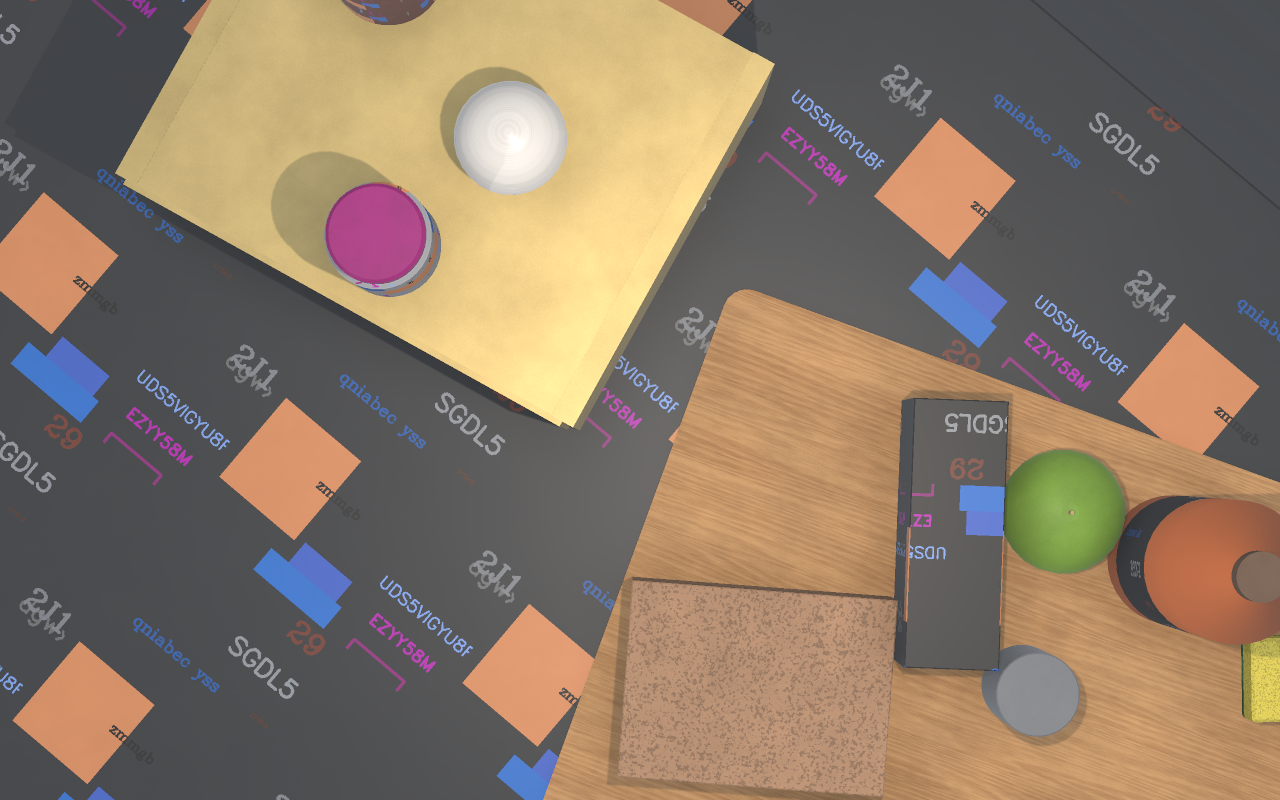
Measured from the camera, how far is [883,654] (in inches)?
81.46

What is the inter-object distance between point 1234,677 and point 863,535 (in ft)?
0.887

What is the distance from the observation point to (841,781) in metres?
2.068

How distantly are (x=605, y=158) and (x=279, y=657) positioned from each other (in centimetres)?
44.7

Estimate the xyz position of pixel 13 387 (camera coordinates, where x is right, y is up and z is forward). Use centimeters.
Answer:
(-42.8, 0.9, 213.9)

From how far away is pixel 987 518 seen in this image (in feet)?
6.673

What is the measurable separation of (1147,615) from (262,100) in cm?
67.0

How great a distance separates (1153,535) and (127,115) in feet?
2.458

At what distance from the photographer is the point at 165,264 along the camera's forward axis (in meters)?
2.140

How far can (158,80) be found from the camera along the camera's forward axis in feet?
7.029

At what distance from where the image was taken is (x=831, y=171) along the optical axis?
7.024 feet

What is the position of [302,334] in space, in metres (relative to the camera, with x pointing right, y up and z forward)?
(-0.231, 0.045, 2.139)

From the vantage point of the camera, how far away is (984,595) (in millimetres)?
2033

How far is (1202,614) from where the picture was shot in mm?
1883

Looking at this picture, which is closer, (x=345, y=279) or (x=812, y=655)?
(x=345, y=279)

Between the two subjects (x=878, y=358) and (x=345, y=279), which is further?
(x=878, y=358)
